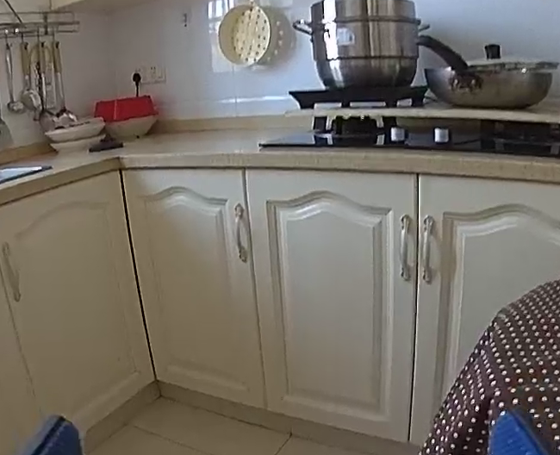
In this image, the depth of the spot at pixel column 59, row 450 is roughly 10.3 centimetres.
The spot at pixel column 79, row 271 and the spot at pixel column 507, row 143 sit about 109.7 centimetres from each other.
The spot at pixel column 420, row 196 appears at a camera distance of 103.7 centimetres.
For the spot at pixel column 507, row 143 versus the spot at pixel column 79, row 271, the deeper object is the spot at pixel column 79, row 271.
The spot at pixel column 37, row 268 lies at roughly 119.1 centimetres from the camera.
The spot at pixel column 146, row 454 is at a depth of 133.9 centimetres.
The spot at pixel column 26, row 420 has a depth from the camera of 114.9 centimetres.
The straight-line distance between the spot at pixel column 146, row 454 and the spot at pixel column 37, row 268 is 59.2 centimetres.
